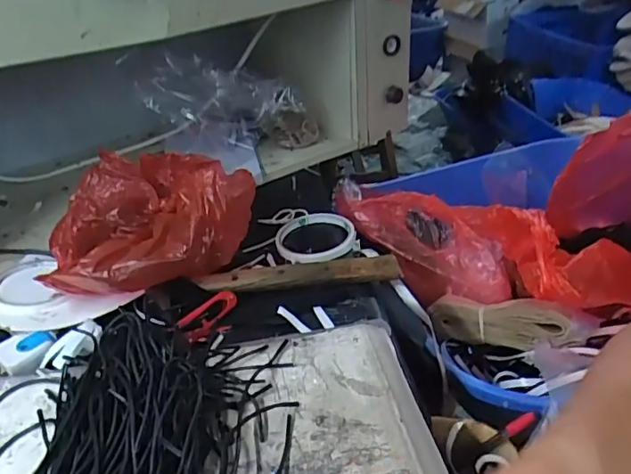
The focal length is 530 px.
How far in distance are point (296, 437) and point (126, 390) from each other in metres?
0.112

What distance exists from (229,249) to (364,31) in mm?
330

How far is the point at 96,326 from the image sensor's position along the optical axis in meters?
0.461

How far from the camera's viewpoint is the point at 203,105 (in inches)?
28.36

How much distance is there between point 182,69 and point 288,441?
0.534m

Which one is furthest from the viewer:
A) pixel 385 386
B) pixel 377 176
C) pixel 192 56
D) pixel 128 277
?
pixel 377 176

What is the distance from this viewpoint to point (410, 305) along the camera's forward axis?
1.711ft

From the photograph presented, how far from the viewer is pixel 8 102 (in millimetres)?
731

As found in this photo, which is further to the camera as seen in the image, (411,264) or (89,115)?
(89,115)

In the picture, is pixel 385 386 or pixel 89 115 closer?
pixel 385 386

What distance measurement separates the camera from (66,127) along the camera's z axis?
820mm

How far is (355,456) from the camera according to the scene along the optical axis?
325 millimetres

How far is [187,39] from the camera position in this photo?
612 millimetres

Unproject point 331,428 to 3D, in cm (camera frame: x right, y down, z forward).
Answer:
(1.0, 12.3, 34.3)

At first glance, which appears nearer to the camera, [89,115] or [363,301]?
[363,301]

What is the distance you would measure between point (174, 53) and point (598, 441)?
0.607 metres

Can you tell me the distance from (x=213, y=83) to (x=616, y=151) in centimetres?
54.1

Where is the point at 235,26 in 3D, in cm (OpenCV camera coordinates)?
(-8.9, -23.6, 59.5)

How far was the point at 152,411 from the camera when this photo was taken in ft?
1.059

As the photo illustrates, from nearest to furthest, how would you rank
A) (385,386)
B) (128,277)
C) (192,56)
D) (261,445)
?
(261,445)
(385,386)
(128,277)
(192,56)

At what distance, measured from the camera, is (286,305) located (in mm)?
486

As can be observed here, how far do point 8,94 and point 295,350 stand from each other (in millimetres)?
563

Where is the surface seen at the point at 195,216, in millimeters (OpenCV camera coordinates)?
(-105, -18, 466)
